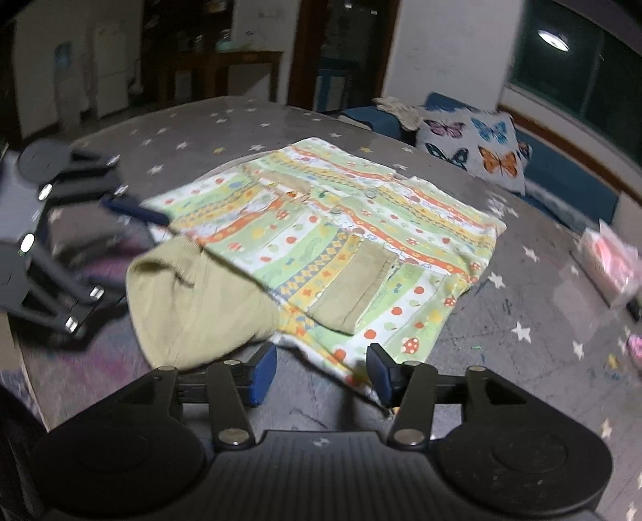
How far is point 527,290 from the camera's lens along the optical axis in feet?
0.92

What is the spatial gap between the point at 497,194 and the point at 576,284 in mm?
230

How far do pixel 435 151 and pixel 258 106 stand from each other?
1.00 meters

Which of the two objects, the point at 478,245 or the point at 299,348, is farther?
the point at 478,245

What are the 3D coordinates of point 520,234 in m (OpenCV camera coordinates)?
(0.300, -0.064, 0.376)

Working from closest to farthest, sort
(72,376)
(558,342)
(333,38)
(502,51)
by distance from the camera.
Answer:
1. (72,376)
2. (558,342)
3. (502,51)
4. (333,38)

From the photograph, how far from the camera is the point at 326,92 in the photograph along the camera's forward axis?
113.96 inches

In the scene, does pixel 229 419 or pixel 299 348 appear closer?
pixel 229 419

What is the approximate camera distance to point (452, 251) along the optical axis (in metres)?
0.30

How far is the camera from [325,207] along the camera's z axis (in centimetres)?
33.3

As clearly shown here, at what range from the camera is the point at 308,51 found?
6.667ft

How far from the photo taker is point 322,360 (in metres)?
0.18

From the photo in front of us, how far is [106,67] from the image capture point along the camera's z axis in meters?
2.44

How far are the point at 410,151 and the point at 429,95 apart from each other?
1.48m

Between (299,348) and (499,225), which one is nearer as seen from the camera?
(299,348)

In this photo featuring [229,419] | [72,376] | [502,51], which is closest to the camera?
[229,419]

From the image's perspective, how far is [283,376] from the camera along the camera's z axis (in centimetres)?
18.0

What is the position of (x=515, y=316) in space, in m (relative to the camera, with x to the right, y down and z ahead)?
(0.191, 0.039, 0.247)

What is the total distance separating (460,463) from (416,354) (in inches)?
5.99

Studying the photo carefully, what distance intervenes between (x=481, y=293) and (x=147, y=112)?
4164 mm

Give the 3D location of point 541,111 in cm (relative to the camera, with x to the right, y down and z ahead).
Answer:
(165.6, -124.4, 151.9)

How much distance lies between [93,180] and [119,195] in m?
0.03

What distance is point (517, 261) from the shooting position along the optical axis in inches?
12.49
